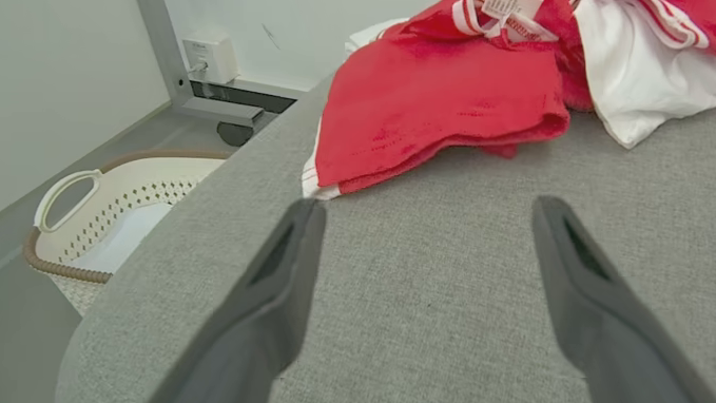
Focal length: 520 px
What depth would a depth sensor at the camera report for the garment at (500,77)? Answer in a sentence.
From the lens, the garment at (500,77) is about 0.273 m away.
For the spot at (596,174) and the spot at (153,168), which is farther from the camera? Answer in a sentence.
Out of the spot at (596,174) and the spot at (153,168), the one further from the camera is the spot at (153,168).
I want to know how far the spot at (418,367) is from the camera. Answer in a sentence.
The spot at (418,367) appears at a camera distance of 0.205 m.
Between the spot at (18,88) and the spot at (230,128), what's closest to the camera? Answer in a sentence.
Looking at the spot at (18,88) and the spot at (230,128), what sits nearer the lens is the spot at (18,88).
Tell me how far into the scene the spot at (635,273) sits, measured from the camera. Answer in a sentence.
Along the camera's viewing axis, the spot at (635,273) is 0.221 m out.
